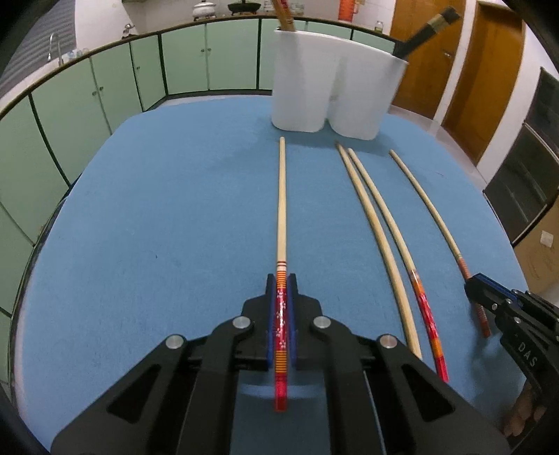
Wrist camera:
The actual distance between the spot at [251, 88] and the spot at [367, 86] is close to 1830 mm.
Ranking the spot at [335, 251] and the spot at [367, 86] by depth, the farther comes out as the spot at [367, 86].
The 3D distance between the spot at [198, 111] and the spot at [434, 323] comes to 363 mm.
